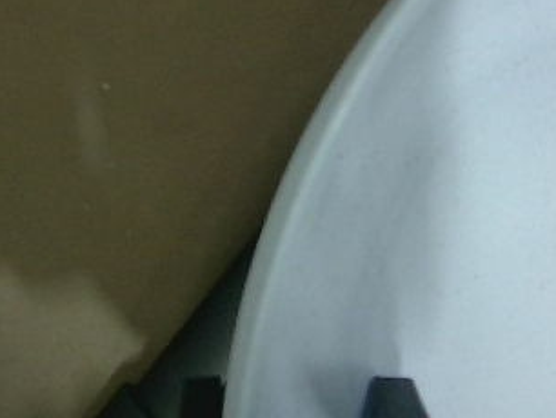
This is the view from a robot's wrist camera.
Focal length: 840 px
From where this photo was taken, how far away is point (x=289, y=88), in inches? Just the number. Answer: 6.9
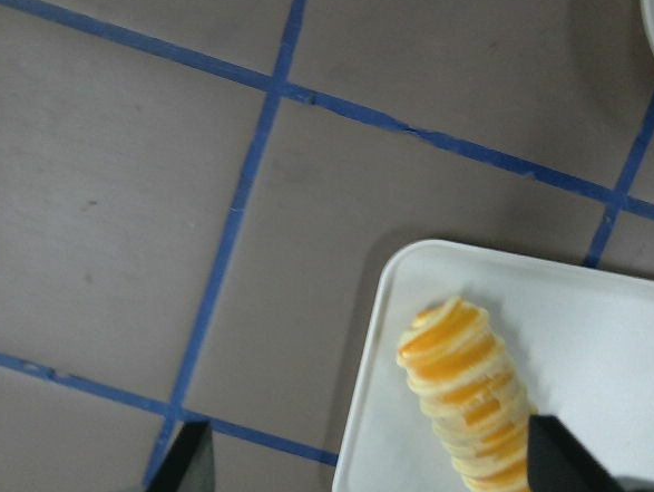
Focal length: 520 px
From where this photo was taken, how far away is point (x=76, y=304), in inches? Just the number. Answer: 14.0
